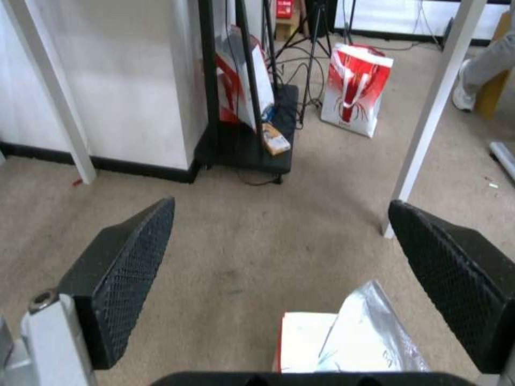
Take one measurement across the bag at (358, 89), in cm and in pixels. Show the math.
Physical span ≈ 26.7 cm
Edges: (327, 81), (381, 95)
Apparent span = sqrt((381 - 327)^2 + (95 - 81)^2) = 56 px
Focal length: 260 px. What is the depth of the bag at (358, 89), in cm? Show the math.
Distance = focal length * physical span / apparent span = 260 * 26.7 / 56 = 124.0 cm
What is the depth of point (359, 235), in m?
0.956
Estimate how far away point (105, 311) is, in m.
0.070
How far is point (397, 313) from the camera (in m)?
0.764
